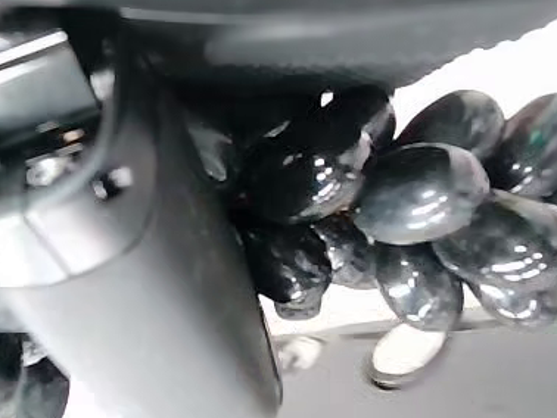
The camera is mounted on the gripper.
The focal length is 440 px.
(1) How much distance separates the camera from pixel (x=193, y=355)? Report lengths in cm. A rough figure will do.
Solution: 8
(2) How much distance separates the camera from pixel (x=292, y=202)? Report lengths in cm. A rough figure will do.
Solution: 10
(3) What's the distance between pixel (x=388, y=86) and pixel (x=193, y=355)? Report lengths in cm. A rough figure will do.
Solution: 7
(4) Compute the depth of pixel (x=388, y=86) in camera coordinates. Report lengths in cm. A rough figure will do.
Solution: 9
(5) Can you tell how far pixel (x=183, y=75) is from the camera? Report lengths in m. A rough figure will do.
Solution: 0.08
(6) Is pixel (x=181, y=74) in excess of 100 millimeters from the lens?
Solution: No.
